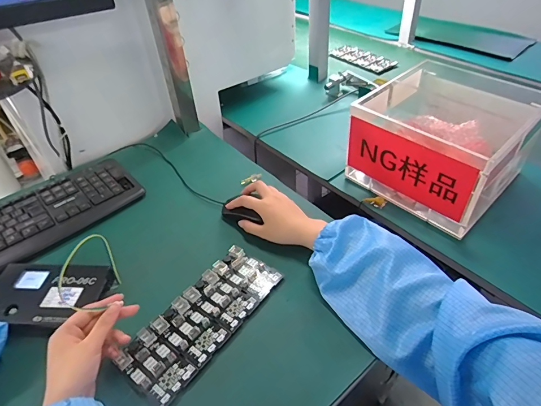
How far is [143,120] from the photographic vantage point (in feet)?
2.579

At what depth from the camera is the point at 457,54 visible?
111.2 cm

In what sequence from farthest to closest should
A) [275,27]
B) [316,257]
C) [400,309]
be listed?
[275,27], [316,257], [400,309]

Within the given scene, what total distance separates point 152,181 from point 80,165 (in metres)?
0.173

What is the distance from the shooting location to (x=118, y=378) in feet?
1.436

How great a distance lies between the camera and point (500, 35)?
1147 mm

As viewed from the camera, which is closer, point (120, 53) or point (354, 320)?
point (354, 320)

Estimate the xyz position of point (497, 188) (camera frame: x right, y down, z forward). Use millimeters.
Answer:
(400, -26, 615)

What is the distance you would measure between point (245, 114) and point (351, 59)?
0.416 m

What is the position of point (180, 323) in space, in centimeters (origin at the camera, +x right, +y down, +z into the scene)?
(-11.9, 16.0, 48.4)

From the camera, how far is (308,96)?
1012mm

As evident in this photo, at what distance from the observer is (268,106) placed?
1046mm

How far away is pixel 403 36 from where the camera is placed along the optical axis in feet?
3.948

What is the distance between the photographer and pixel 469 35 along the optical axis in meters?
1.205

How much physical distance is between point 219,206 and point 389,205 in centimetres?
31.7

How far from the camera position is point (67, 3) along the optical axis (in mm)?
534

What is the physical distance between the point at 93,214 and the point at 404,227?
1.781 feet

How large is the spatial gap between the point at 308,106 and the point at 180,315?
0.698 metres

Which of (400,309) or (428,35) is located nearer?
(400,309)

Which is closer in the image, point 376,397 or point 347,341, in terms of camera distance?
point 347,341

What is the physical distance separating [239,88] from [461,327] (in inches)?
35.12

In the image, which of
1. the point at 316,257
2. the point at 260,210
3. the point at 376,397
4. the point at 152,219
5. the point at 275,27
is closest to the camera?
the point at 316,257

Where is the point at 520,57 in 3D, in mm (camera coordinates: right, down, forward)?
(723, -419, 1007)
